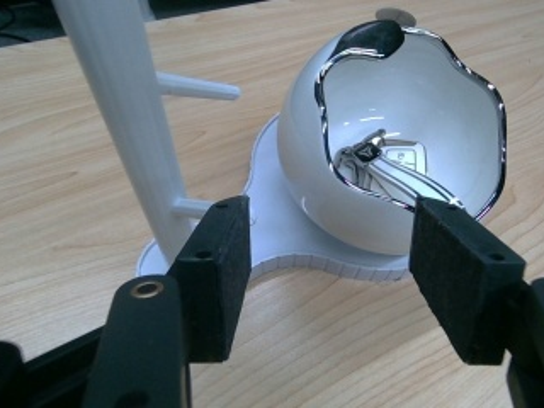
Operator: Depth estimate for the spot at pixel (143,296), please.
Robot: 0.066 meters
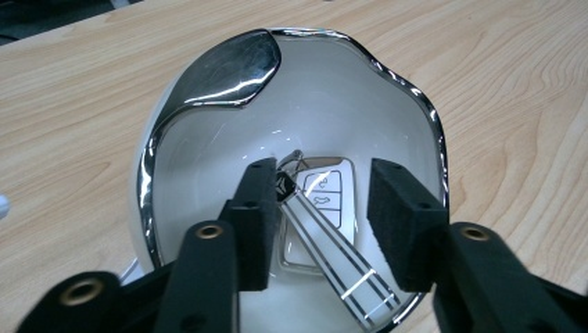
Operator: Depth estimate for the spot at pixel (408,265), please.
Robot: 0.079 meters
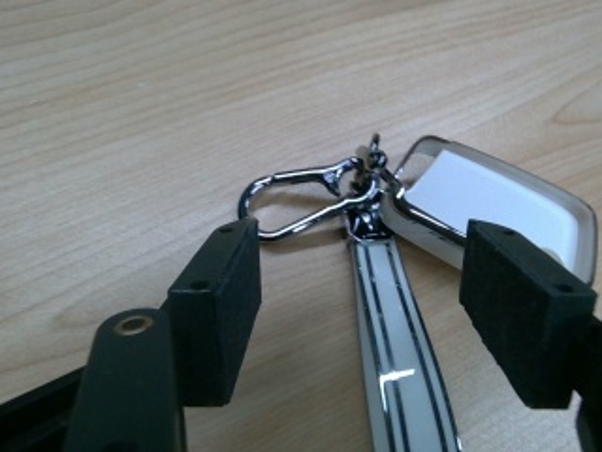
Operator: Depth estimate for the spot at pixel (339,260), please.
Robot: 0.198 meters
